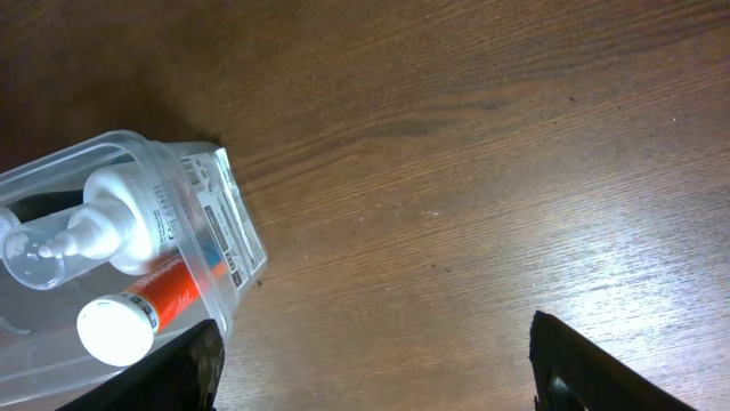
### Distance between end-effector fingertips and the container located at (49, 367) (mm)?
430 mm

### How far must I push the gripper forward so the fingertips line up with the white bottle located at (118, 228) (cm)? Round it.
9 cm

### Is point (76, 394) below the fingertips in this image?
yes

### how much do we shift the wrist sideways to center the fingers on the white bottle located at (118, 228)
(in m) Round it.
0.12 m left

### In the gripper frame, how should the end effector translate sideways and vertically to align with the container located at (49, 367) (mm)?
312 mm left, then 227 mm down

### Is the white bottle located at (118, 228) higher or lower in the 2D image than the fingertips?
higher

